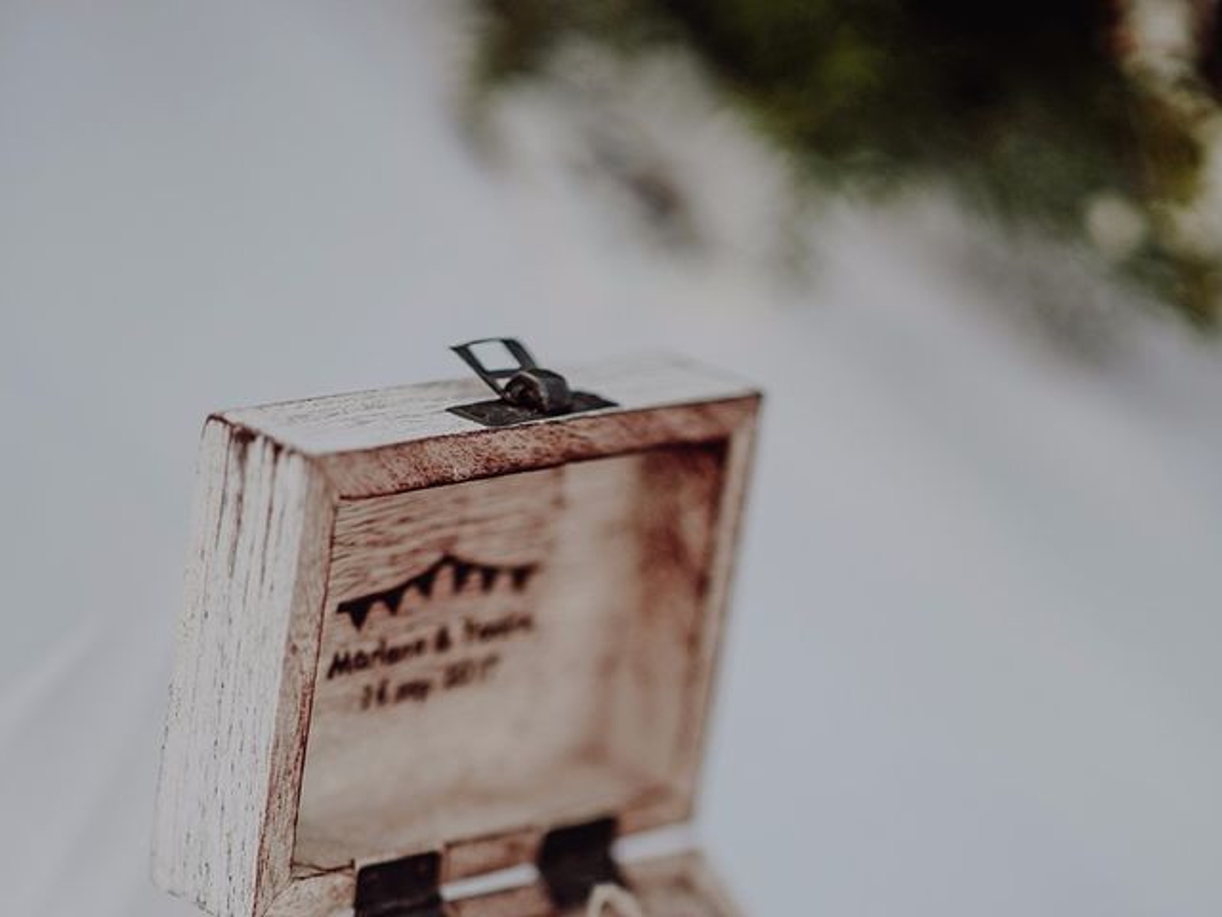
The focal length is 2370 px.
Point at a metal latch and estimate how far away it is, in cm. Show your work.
Position in the image: (520, 388)
Opposite edges: (451, 348), (615, 405)
Apparent size = √((615 − 451)² + (405 − 348)²) = 174 px
Physical size ≈ 2.4 cm
Distance = focal length × physical size ÷ apparent size = 2370 × 2.4 ÷ 174 = 32.7 cm
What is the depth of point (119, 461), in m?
0.398
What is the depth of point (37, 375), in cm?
40.8
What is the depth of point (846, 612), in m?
0.435
